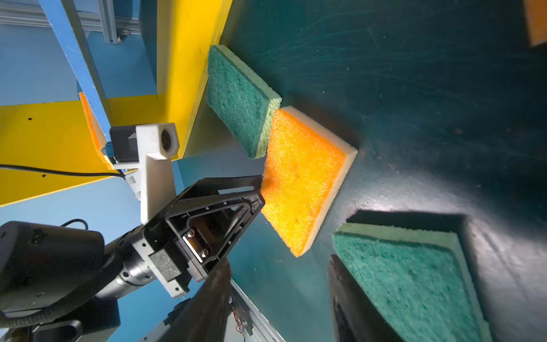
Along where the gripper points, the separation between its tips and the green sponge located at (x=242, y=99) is 0.13 metres.
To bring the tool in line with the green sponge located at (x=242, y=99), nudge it left.
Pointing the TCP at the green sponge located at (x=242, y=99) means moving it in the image up.
